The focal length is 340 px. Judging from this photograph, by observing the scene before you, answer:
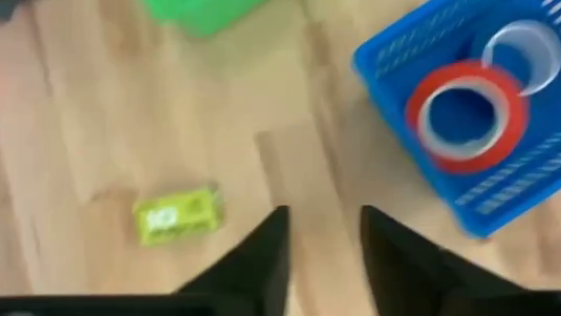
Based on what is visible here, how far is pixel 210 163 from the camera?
0.237 m

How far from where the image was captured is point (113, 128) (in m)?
0.247

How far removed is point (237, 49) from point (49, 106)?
141mm

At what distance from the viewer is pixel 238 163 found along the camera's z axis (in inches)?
9.24

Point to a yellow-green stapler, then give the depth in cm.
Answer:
(179, 215), 22.2 cm

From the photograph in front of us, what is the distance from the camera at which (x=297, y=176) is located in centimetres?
22.9

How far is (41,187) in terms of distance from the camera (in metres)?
0.249

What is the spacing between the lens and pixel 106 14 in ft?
0.837

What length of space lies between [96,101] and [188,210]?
0.106 m

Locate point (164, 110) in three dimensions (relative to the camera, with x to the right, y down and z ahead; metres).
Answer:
(-0.080, -0.033, 0.244)

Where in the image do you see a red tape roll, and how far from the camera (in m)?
(467, 112), 0.213 m

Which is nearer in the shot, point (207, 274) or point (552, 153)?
point (207, 274)

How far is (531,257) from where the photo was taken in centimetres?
20.8

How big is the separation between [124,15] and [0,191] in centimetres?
15.3

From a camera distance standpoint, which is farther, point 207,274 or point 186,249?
point 186,249

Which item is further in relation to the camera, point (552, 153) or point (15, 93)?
point (15, 93)

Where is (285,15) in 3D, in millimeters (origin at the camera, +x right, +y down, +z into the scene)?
(4, -99, 239)

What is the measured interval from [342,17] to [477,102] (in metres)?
0.106

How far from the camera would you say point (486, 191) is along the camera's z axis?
19.2 cm
